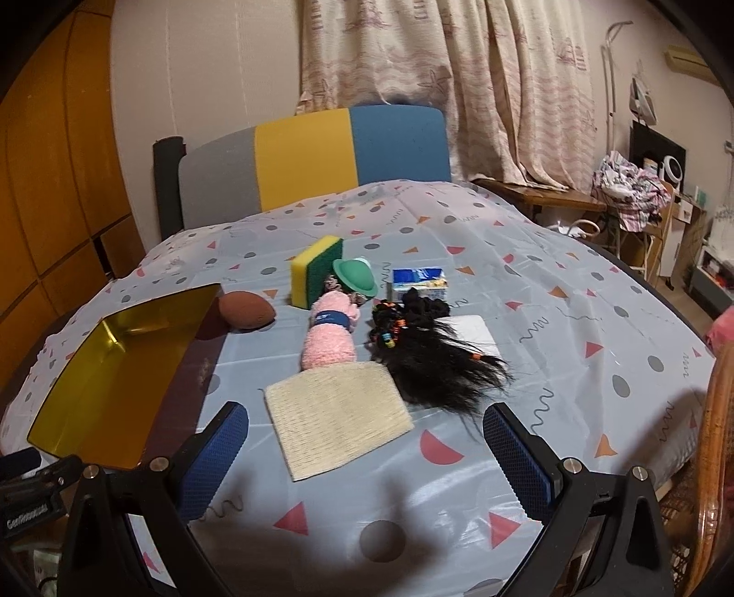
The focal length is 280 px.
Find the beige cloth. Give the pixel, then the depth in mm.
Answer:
(337, 416), 215 mm

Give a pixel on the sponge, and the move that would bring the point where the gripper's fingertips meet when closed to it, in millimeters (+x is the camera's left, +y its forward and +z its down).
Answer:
(316,271), offset (64, 231, -101)

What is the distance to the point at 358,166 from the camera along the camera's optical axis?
94.8 centimetres

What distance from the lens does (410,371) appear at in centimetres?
23.2

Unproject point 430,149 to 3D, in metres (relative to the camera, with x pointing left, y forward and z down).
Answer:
(-0.255, 0.939, -0.671)

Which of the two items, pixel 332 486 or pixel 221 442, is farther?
pixel 332 486

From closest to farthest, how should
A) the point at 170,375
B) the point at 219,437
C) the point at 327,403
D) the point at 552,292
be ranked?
the point at 219,437 < the point at 327,403 < the point at 170,375 < the point at 552,292

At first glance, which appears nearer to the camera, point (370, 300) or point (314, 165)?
point (370, 300)

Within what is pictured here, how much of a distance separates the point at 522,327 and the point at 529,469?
0.283 metres

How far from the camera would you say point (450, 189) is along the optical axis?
728mm

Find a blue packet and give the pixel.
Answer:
[417, 283]

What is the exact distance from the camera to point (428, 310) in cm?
31.4

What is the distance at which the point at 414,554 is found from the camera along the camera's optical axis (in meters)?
0.135

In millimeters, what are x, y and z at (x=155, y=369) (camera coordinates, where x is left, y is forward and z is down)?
(284, 301, 66)

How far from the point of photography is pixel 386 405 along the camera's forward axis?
21.4 cm

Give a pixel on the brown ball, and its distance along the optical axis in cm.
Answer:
(245, 310), 32.7 cm

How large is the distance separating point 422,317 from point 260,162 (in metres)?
0.981

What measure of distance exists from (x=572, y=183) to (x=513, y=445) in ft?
5.103

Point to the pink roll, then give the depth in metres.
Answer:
(328, 338), 0.266 metres

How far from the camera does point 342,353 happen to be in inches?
9.94

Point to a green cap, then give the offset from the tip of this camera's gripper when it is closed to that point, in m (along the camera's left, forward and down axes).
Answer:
(355, 278), offset (0.014, 0.248, -0.094)

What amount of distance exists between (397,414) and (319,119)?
1089 millimetres

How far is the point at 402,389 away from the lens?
0.804 ft
